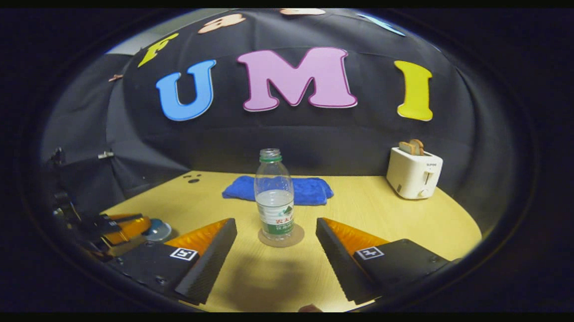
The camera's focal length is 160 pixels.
does point (151, 243) exceed 33 mm in distance from the camera
[a] No
[b] Yes
Answer: b
Give me the range from the camera to the round coaster at (289, 242).
[a] 1018 mm
[b] 544 mm
[c] 291 mm
[d] 155 mm
Answer: c
I'd like the distance from the camera to point (270, 263).
[a] 231 mm
[b] 367 mm
[c] 146 mm
[d] 582 mm
Answer: a
What distance is point (189, 130) from the camera at?
[a] 273 mm
[b] 175 mm
[c] 424 mm
[d] 658 mm
Answer: d
distance from camera to point (265, 179)?
[a] 243 mm
[b] 92 mm
[c] 150 mm
Answer: a
From this vantage point, how far off is point (191, 219)?
[a] 78 mm
[b] 375 mm
[c] 171 mm
[d] 36 mm
Answer: b
Find the depth of point (285, 243).
[a] 177 mm
[b] 460 mm
[c] 285 mm
Answer: c
